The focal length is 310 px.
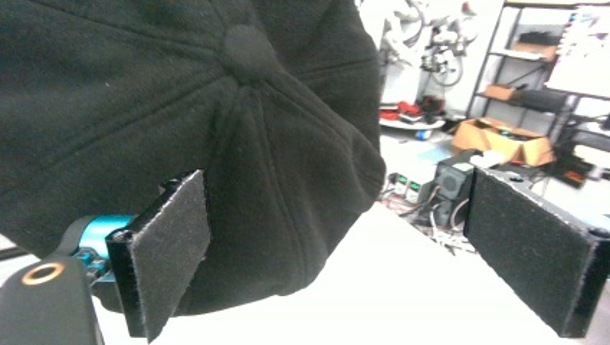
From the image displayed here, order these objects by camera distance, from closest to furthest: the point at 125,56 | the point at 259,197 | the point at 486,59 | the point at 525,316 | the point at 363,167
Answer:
the point at 125,56 → the point at 259,197 → the point at 363,167 → the point at 525,316 → the point at 486,59

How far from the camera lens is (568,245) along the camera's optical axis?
6.4 cm

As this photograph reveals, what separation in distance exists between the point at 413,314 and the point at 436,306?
0.042 metres

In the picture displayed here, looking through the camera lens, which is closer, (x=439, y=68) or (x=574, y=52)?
(x=574, y=52)

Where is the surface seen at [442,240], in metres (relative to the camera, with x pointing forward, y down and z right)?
(1.623, 0.357, 0.716)

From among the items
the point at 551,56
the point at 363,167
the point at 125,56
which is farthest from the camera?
the point at 551,56

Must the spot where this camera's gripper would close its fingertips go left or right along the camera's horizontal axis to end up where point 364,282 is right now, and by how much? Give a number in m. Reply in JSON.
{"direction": "right", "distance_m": 0.085}

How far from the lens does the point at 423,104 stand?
125.60 inches

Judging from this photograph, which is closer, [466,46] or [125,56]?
[125,56]

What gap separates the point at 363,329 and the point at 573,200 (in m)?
2.473

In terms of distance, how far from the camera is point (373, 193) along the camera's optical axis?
0.692ft

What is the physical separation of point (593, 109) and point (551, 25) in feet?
2.517

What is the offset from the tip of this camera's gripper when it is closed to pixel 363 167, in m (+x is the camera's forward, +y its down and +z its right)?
(0.081, -0.010, 0.027)

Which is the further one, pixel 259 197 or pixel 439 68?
pixel 439 68

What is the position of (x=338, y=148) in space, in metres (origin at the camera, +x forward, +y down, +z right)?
(0.157, -0.012, 0.017)

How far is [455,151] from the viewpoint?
2.641m

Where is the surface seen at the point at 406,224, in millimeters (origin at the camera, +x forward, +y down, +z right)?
(632, 107, 206)

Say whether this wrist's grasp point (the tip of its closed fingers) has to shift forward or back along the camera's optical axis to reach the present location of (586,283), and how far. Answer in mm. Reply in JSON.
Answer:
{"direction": "back", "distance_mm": 51}

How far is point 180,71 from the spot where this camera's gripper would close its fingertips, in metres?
0.071

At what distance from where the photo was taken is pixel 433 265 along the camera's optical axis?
533 millimetres

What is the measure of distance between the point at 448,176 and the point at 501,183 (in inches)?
67.08

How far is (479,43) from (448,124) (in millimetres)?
785

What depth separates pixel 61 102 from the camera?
0.370 feet

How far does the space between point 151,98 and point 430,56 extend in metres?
3.145

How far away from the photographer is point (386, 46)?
2713mm

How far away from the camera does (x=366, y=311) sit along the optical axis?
1.436ft

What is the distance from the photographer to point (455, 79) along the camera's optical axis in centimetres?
312.0
